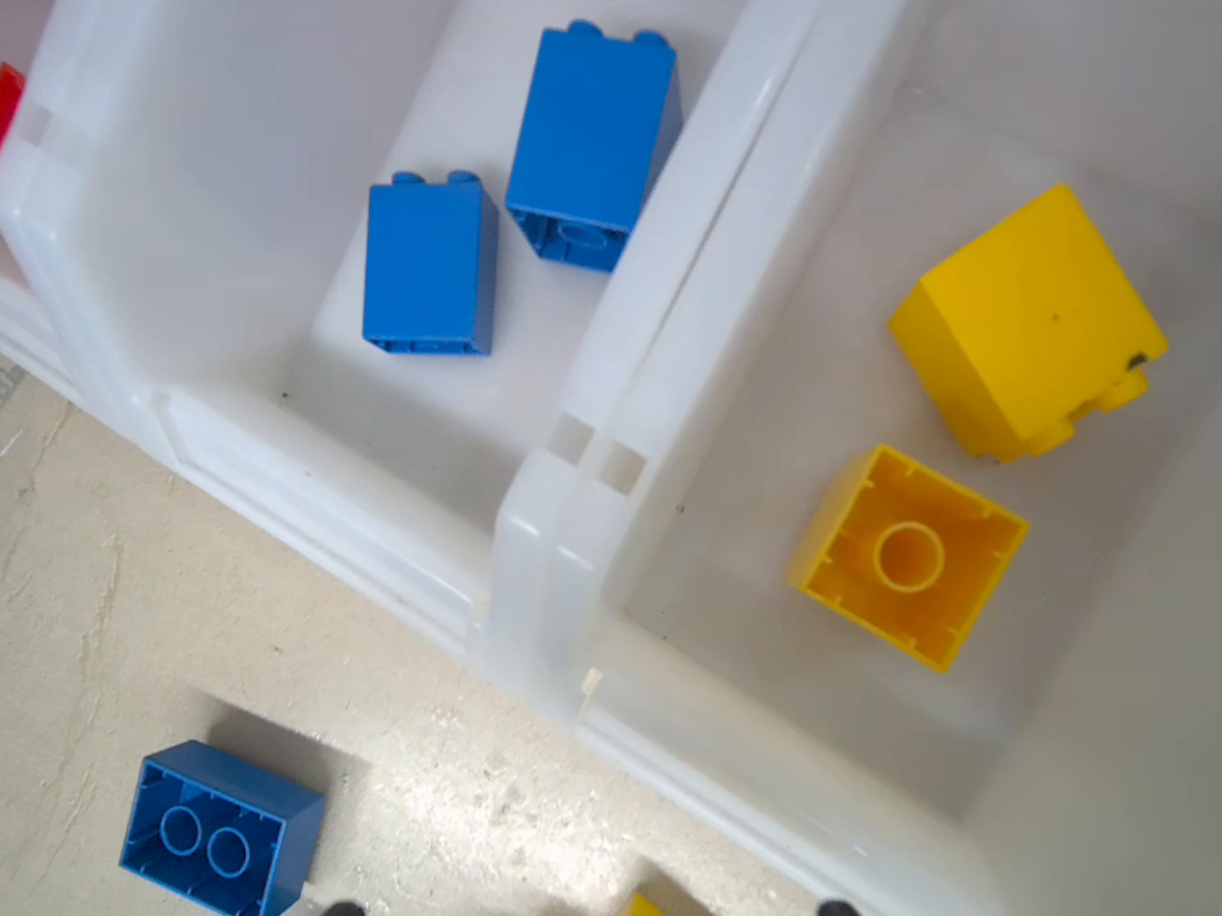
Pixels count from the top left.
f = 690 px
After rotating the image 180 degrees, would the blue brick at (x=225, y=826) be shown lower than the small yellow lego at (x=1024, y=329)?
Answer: no
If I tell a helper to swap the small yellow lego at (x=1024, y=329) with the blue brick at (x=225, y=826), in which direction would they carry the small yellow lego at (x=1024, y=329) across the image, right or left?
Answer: left
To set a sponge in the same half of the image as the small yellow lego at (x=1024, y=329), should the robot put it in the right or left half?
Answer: right
